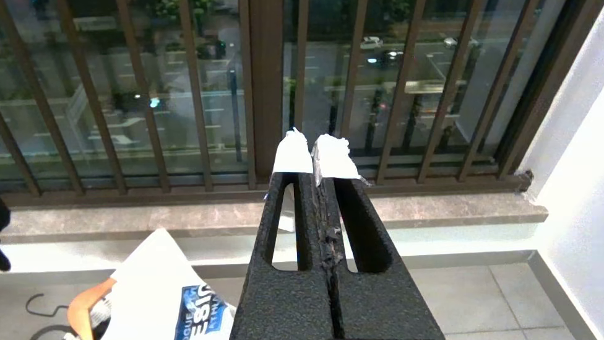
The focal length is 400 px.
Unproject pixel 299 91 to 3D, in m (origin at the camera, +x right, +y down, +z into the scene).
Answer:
(-0.006, -0.194, 0.984)

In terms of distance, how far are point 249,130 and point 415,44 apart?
1.490 feet

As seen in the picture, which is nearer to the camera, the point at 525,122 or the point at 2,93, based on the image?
the point at 2,93

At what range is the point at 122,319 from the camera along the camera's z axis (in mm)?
866

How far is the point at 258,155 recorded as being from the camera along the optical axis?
3.668ft

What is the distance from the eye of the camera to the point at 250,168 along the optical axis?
1.128 m

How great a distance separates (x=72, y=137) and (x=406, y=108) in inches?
35.35

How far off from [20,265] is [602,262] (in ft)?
5.501

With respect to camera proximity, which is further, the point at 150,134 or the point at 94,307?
the point at 150,134

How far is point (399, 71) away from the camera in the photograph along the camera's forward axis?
0.986 metres

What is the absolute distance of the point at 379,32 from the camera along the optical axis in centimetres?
91.3

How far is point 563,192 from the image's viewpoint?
119.3cm

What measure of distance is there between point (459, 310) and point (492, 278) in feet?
0.590

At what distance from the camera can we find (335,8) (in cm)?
86.4

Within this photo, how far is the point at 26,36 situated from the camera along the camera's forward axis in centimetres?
83.3

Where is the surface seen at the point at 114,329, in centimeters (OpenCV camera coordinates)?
(-40.7, 34.7, 85.2)

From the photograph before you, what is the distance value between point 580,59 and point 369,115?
1.695 ft

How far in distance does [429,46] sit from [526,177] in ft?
1.783

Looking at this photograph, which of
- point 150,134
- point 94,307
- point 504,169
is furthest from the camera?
point 504,169

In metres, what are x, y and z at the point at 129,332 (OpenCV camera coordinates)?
(-0.373, 0.351, 0.848)

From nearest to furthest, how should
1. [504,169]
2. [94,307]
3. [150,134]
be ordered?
[94,307]
[150,134]
[504,169]

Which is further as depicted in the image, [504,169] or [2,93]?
[504,169]

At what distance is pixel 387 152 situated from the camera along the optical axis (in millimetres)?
1129
